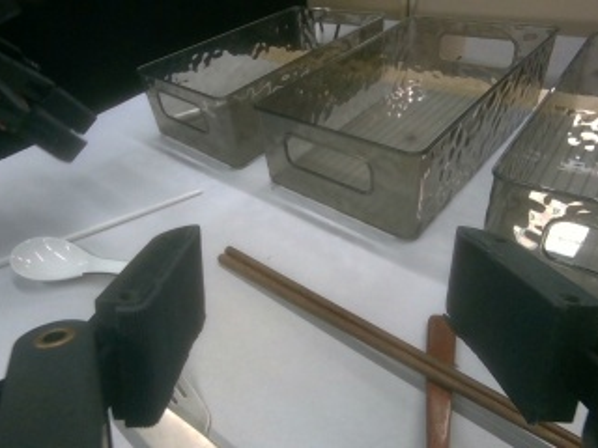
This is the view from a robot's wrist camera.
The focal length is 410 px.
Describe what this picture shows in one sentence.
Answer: A gripper's dark jaws are held over a white surface with assorted utensils, with translucent grey bins standing behind them.
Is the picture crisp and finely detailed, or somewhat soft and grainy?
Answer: It is somewhat soft and grainy.
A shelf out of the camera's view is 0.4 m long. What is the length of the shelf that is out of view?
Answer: The shelf is 0.4 m long.
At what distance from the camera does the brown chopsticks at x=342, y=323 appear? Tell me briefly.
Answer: About 0.247 metres.
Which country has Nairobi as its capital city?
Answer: Nairobi is the capital of Kenya.
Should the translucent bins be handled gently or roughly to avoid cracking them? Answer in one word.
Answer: Gently
